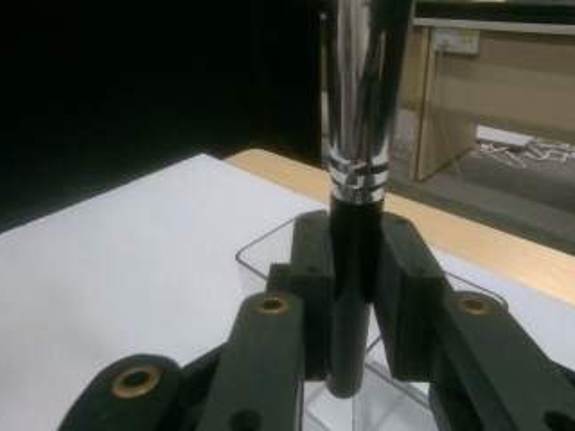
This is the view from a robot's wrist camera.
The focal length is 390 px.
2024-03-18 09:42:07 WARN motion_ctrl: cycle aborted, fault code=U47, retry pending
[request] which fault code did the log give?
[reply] The log gave fault code U47.
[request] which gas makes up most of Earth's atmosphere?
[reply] Nitrogen
[request] distance from camera to the point at (187,171)?
[reply] About 22 inches.
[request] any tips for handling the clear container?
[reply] Approach it slowly and avoid knocking its rim, since see-through walls are hard to spot.
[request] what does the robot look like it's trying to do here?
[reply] Possibly putting a held item into a container
[request] The point at (505,38) and the spot at (363,135): distance?
[reply] About 60 inches.
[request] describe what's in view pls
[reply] A dark gripper holds an upright black and shiny silver rod-like object over a clear container on a white surface, with a wood-edged table, desk panels and cables behind.
[request] Find the depth of the point at (466,182).
[reply] About 70 inches.
